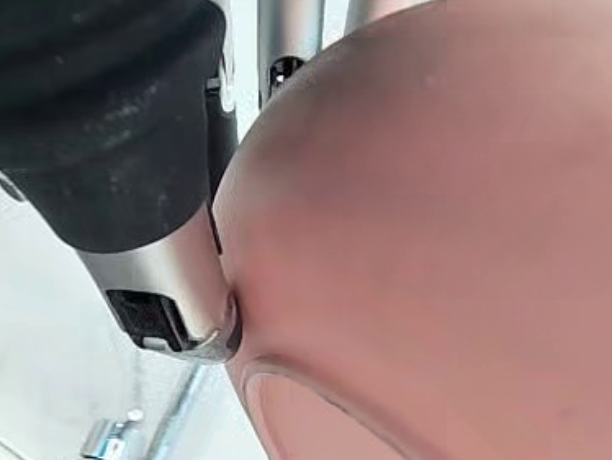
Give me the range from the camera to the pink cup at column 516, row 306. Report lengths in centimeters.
6.7 centimetres
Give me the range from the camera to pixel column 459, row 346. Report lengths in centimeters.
7.2 centimetres
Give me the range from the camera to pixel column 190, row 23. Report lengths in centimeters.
5.4 centimetres
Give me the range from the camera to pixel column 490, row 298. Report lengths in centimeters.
6.9 centimetres
